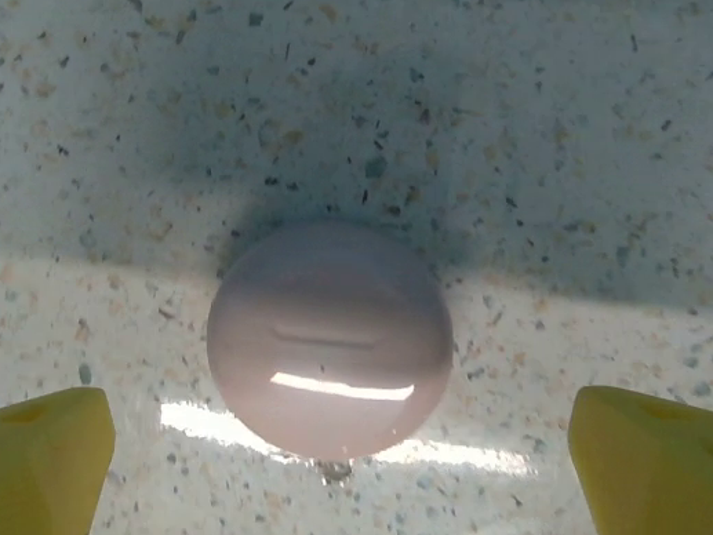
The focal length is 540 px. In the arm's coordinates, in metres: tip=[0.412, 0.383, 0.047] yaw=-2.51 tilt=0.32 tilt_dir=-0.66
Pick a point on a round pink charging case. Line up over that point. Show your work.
Round pink charging case: pixel (330, 339)
Spot straight below the gripper: (346, 371)
Error right in the image ≈ -0.003 m
Error up in the image ≈ 0.006 m
Image right, in the arm's axes = (cos(yaw), sin(yaw)) = (cos(-2.51), sin(-2.51)) = (-0.807, -0.590)
Image up, in the arm's axes = (-sin(yaw), cos(yaw)) = (0.590, -0.807)
Move = error right * image right + error up * image up = -0.003 * (-0.807, -0.590) + 0.006 * (0.590, -0.807) = (0.006, -0.003) m
Goal = tip + move = (0.412, 0.383) + (0.006, -0.003) = (0.418, 0.380) m
Length of the move = sqrt(0.006^2 + (-0.003)^2) = 0.007 m
Lined up before the move (within 0.02 m)? 0.007 < 0.02, so yes
